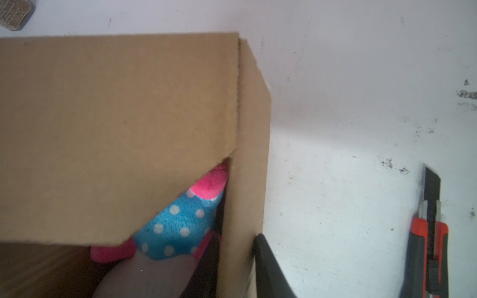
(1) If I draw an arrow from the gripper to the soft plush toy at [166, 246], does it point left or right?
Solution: left
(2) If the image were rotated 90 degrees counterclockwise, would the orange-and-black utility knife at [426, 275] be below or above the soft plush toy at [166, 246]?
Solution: above
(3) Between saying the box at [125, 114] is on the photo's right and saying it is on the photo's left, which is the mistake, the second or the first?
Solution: the first
